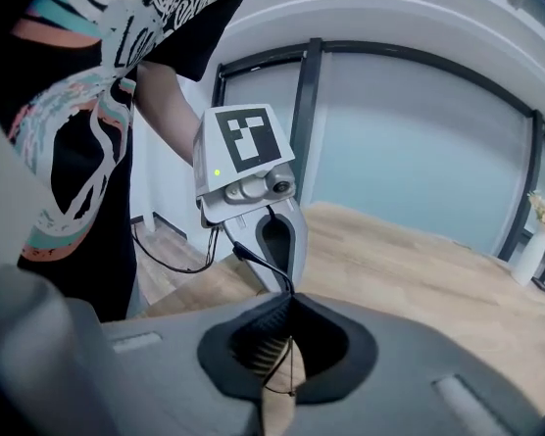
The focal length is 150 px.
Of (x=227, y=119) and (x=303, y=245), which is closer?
(x=227, y=119)

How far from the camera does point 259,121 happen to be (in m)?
0.125

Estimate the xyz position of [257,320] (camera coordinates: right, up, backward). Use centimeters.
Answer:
(-0.9, -5.2, -6.6)

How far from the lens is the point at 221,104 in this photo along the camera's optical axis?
116.4cm

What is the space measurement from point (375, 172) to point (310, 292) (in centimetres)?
92.5

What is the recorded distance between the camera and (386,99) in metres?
0.603

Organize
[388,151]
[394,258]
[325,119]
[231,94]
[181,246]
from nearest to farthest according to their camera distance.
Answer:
[394,258], [388,151], [325,119], [231,94], [181,246]

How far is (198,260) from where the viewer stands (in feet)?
4.766

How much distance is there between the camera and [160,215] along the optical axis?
7.244 ft

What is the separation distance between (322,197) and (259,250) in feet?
3.186

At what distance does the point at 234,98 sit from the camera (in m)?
1.147

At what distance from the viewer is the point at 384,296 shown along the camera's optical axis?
17.2 centimetres

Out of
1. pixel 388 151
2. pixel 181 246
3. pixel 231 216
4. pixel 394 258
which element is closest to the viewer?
pixel 231 216

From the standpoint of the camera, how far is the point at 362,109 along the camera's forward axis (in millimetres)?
707

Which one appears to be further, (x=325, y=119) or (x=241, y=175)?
(x=325, y=119)

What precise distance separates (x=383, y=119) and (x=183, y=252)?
2126mm

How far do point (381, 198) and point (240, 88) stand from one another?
146.8 centimetres

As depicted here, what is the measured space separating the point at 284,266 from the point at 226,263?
0.118m

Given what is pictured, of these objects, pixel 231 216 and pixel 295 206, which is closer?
pixel 231 216

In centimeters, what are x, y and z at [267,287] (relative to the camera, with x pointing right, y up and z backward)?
(-0.6, -7.0, -14.1)

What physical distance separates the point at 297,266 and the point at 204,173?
0.429ft

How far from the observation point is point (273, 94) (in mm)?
970

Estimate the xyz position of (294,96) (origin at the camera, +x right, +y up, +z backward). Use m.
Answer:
(0.139, 0.889, -0.899)
